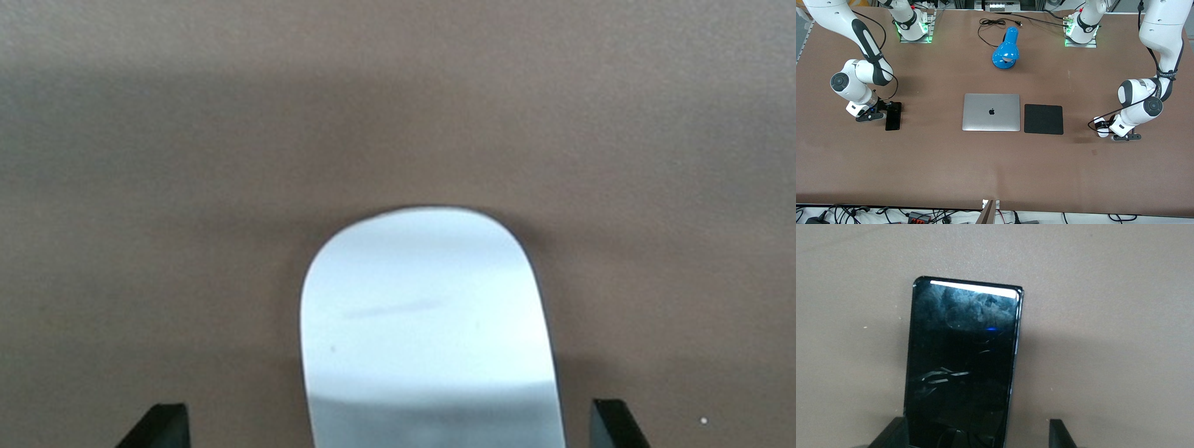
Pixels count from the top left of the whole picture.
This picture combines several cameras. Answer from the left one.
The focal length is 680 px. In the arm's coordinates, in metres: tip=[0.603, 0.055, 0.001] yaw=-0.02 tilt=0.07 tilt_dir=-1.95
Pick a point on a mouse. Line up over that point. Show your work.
Mouse: pixel (440, 415)
Spot straight below the gripper: (392, 414)
Error right in the picture ≈ 0.011 m
Error up in the picture ≈ -0.001 m
Picture right, in the arm's axes = (cos(yaw), sin(yaw)) = (cos(-0.02), sin(-0.02)) = (1.000, -0.020)
Picture up, in the arm's axes = (-sin(yaw), cos(yaw)) = (0.020, 1.000)
Move = error right × picture right + error up × picture up = 0.011 × (1.000, -0.020) + (-0.001) × (0.020, 1.000) = (0.011, -0.001) m
New position = tip + move = (0.603, 0.055) + (0.011, -0.001) = (0.614, 0.054) m
Length of the move = √(0.011² + (-0.001)²) = 0.011 m
Lined up before the move (within 0.02 m)? 0.011 < 0.02, so yes
